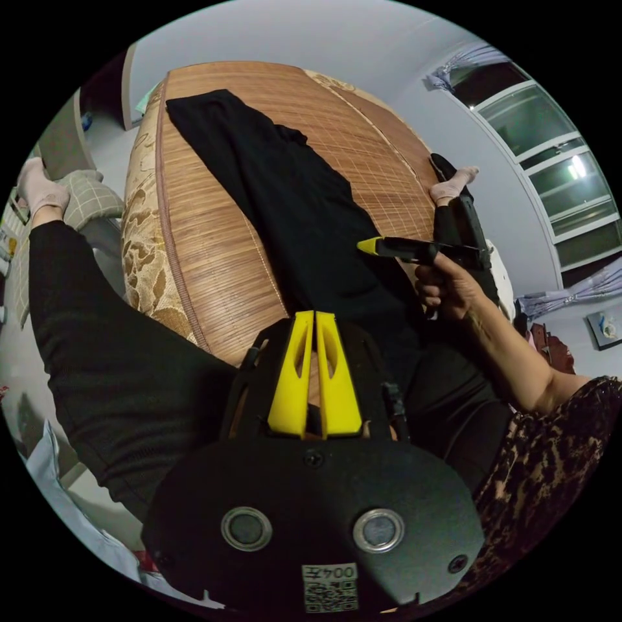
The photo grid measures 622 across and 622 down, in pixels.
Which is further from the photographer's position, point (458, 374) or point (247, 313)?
point (458, 374)

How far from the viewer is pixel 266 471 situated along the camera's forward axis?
43 millimetres

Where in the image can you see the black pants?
(292, 195)

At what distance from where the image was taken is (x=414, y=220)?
1.722 ft

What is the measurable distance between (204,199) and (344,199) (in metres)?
0.29

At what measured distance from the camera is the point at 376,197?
1.488 feet

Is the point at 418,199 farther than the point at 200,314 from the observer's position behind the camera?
Yes

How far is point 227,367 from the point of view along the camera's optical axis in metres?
0.23

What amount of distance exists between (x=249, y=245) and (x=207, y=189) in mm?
147

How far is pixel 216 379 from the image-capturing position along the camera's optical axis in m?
0.22

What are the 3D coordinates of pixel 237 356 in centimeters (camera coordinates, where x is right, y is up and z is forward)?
(-11.0, -5.7, 24.8)

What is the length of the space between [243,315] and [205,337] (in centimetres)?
6.5

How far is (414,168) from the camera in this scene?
661 millimetres

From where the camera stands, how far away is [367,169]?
468mm

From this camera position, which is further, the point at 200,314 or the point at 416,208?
the point at 416,208

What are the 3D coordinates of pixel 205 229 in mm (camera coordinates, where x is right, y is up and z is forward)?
(-176, 143, 247)

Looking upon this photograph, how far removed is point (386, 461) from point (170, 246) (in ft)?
1.11

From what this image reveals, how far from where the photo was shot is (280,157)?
307 mm

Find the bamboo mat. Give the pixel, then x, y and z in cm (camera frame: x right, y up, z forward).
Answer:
(213, 260), at (-15.4, 8.8, 24.9)
